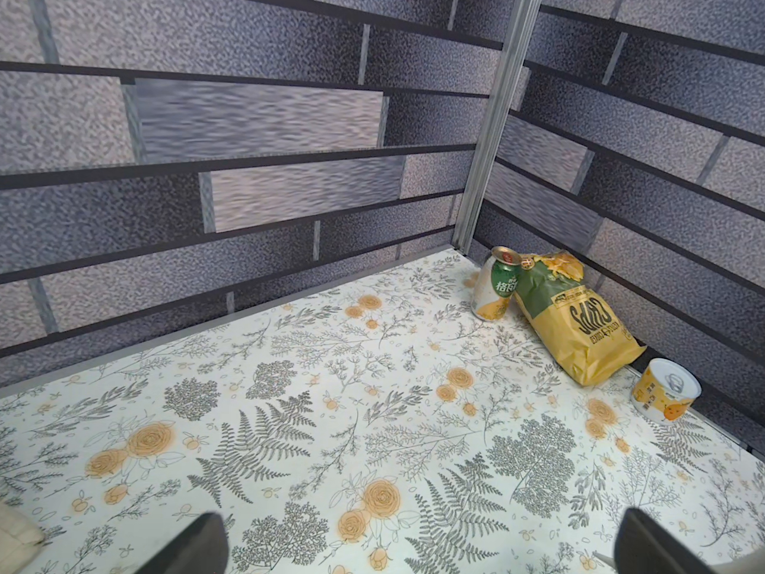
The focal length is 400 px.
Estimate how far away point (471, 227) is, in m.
0.959
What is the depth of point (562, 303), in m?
0.679
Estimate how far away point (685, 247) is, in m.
0.667
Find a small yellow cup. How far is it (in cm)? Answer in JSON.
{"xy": [666, 390], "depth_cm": 58.6}
